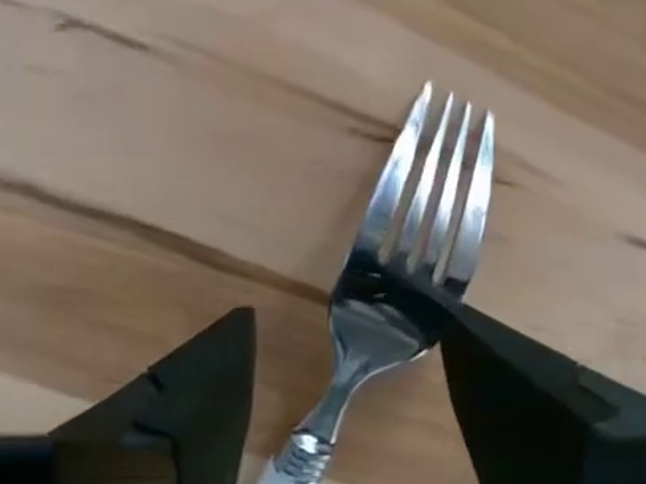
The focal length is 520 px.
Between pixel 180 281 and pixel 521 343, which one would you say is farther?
pixel 180 281

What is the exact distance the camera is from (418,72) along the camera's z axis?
9.9 cm

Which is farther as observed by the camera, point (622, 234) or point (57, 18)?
point (622, 234)

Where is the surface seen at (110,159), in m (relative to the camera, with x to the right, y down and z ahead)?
(-0.042, -0.016, 0.098)

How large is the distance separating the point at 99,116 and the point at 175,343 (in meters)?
0.049

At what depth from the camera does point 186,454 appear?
0.060 m

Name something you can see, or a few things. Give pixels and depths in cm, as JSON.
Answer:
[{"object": "white-handled fork", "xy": [419, 207], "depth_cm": 9.6}]

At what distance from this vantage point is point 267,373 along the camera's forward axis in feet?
0.371

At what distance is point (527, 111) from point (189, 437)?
0.281 feet

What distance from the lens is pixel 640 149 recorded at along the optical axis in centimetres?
10.6

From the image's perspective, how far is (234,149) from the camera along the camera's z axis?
0.100 m

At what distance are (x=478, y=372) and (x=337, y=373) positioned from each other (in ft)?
0.088

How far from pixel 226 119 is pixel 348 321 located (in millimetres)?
45

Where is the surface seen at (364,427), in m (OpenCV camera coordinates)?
(0.009, 0.043, 0.119)

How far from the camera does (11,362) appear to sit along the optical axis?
107mm

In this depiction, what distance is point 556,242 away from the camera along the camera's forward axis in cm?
11.0

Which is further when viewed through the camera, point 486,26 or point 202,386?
point 486,26

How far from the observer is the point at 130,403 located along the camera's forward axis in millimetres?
63
